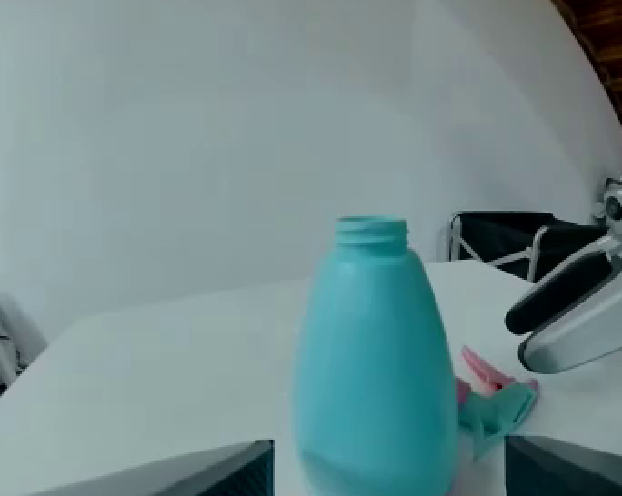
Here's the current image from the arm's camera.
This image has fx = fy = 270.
Input: Please compare the spot at pixel (204, 416) and the spot at pixel (471, 233) and say which is nearer to the camera.
Output: spot at pixel (204, 416)
Input: Please compare the spot at pixel (475, 311) and the spot at pixel (246, 257) and say which is nearer to the camera.
Output: spot at pixel (475, 311)
Input: Could you estimate how far the spot at pixel (448, 175) is from the camera? [cm] A rough figure will do.
Output: 120
Input: From where this photo was taken, how far away is the spot at pixel (491, 151)? [cm] A rough figure will do.
Output: 121
Input: Judging from the image, how far is the spot at pixel (330, 211) from the spot at pixel (475, 311)? [cm] A rough figure will do.
Output: 90
Input: What's the range from the camera to the spot at pixel (330, 211)? [cm] A rough figure will do.
Output: 117
